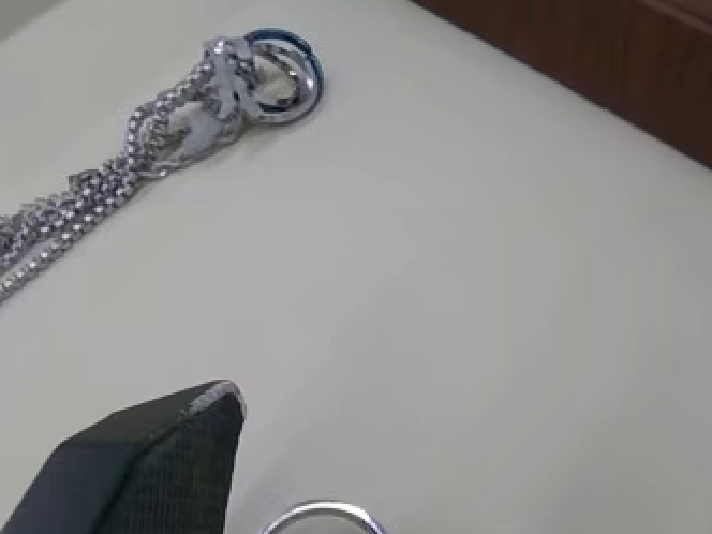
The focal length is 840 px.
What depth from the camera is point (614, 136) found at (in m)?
0.174

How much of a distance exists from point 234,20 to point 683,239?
0.418 ft

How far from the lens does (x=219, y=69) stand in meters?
0.184

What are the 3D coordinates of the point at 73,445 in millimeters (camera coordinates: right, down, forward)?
(-25, 16, 76)

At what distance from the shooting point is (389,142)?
0.182m

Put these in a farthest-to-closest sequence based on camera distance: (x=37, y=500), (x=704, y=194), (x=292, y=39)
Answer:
1. (x=292, y=39)
2. (x=704, y=194)
3. (x=37, y=500)

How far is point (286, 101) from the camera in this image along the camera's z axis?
0.190 m

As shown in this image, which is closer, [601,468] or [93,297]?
[601,468]

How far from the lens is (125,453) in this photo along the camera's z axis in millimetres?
75

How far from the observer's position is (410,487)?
0.126m

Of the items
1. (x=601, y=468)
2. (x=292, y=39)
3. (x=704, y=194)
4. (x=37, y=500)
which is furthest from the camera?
(x=292, y=39)

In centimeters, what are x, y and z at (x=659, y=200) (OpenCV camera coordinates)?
(5.9, -1.3, 15.9)

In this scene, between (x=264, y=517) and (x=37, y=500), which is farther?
(x=264, y=517)

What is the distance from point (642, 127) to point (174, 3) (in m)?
0.127

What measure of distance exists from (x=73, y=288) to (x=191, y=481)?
9.3cm

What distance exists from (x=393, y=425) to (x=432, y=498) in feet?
0.048

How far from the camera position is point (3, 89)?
0.218 metres

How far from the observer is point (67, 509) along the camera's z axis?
2.64 inches

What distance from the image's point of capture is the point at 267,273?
0.534ft

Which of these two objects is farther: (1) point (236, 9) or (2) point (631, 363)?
(1) point (236, 9)

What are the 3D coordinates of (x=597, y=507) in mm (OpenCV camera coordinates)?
(35, 36, 118)

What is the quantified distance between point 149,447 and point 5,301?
10.6cm
